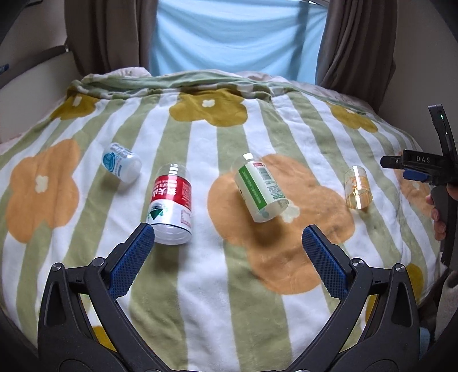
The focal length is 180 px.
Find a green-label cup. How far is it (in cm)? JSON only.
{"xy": [260, 190], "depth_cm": 26.1}
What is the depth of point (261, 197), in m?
0.254
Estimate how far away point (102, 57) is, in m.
0.627
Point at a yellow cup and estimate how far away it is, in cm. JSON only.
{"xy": [357, 187], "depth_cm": 28.7}
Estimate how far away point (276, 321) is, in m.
0.169
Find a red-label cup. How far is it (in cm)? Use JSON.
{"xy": [171, 204], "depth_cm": 22.7}
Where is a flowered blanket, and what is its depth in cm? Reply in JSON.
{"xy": [206, 274], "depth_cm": 21.2}
